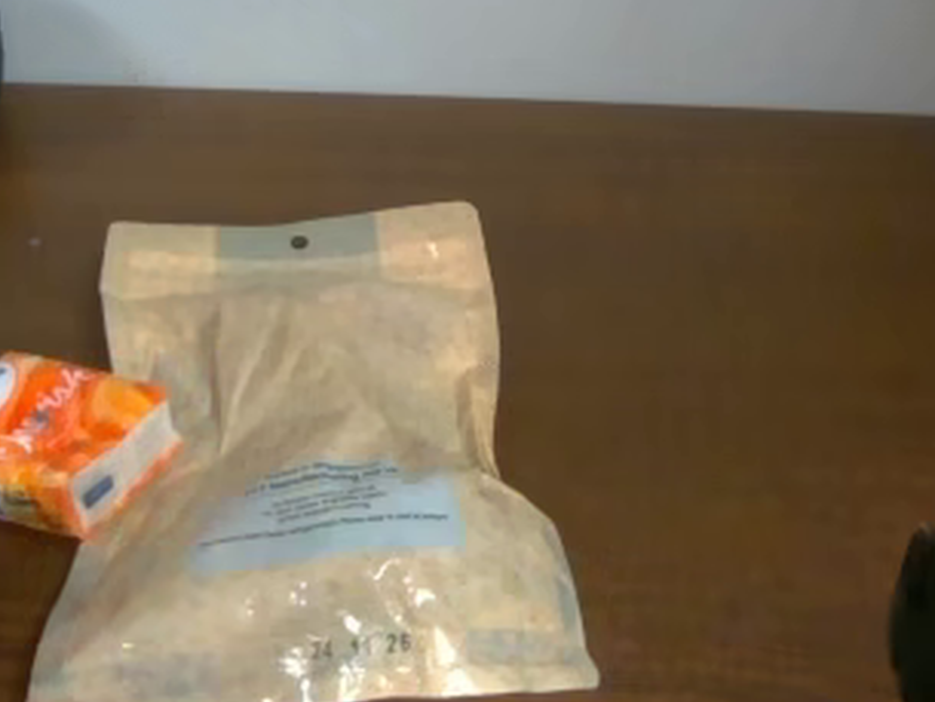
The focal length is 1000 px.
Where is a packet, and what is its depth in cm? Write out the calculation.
Pixel: (44, 439)
Opposite edges: (15, 519), (57, 362)
Size in the image = √((57 - 15)² + (519 - 362)²) = 163 px
True size ≈ 5.0 cm
Depth = focal length × true size / size in the image = 1000 × 5.0 / 163 = 30.7 cm
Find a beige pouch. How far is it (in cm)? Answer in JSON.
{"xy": [332, 571], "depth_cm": 26.4}
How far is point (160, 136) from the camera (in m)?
0.566
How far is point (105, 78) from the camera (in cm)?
63.6
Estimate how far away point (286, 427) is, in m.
0.316
